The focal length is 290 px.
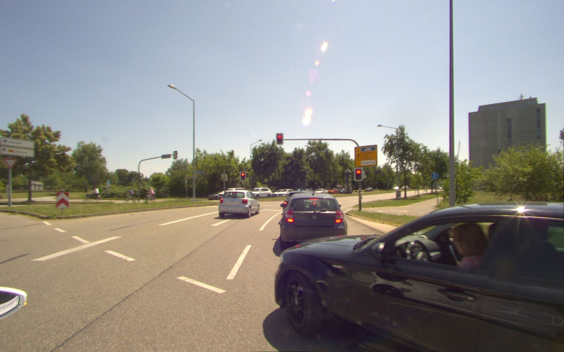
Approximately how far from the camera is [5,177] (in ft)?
141

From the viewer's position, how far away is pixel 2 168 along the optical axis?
34.9 meters

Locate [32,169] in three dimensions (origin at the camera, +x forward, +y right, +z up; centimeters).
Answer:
(3609, -3129, 150)

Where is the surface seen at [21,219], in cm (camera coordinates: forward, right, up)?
(1296, -1173, -166)

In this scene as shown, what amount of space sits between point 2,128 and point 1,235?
119 ft

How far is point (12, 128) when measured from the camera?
33.9 m

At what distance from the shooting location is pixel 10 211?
1647 cm

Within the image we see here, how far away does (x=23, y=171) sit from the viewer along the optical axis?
3646cm

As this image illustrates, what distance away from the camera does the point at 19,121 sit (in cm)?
3495

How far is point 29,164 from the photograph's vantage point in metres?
36.5

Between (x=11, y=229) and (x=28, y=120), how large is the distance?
35494mm

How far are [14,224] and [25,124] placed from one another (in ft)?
110

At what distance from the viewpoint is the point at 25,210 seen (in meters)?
15.6

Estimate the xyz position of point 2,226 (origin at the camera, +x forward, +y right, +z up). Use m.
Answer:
(10.69, -10.38, -1.62)

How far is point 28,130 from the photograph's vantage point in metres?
35.5
